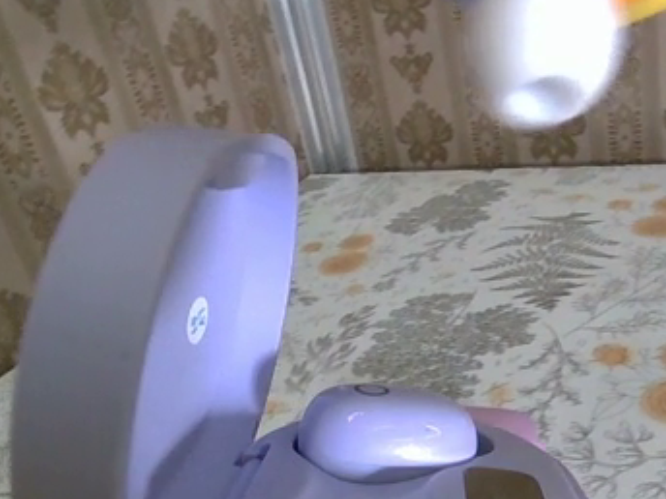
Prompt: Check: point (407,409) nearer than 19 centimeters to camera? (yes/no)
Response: yes

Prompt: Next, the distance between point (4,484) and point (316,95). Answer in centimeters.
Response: ~55.2 centimeters

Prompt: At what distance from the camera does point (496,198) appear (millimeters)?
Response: ~654 millimeters

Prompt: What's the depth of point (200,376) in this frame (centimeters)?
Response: ~8.7 centimeters

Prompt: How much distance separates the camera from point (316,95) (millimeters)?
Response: ~853 millimeters

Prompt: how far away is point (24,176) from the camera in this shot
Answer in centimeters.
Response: ~58.8 centimeters

